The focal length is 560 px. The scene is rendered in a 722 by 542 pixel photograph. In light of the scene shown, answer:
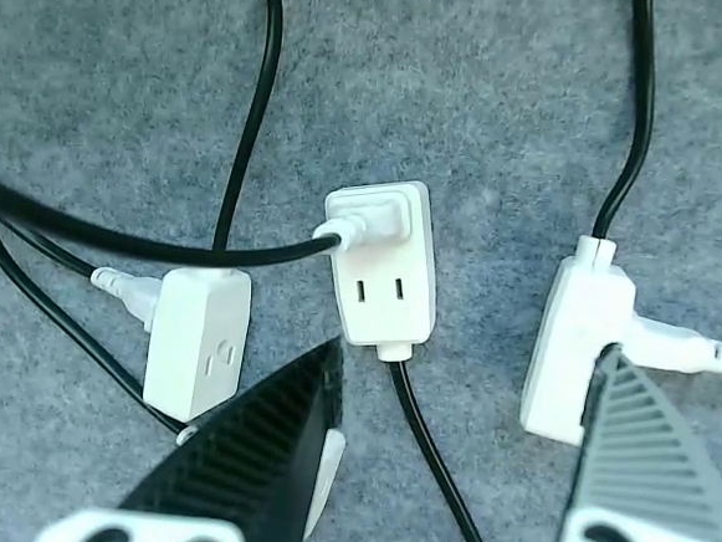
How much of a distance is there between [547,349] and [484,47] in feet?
0.291

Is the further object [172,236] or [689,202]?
[172,236]

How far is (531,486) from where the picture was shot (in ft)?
0.604

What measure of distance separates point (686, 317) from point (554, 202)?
51mm

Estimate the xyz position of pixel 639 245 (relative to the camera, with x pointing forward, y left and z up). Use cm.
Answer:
(16.3, -8.1, 0.7)

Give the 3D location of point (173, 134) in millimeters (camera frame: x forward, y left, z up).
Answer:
(195, 64, 47)

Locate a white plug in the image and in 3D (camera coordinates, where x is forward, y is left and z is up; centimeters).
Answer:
(361,221), at (13.4, 0.0, 1.2)

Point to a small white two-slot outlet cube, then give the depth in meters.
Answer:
(385, 291), 0.164 meters

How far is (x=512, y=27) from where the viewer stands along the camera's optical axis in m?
0.162

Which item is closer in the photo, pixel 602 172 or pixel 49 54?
pixel 602 172

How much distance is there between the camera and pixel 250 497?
8.7 cm

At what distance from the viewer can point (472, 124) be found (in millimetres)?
169

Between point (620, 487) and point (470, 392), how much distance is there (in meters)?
0.101

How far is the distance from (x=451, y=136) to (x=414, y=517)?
0.431 ft

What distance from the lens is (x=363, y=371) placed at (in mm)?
192

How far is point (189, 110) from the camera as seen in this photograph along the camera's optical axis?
19.2cm

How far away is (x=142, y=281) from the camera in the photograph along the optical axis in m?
0.194

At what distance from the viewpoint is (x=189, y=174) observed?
19.6 cm
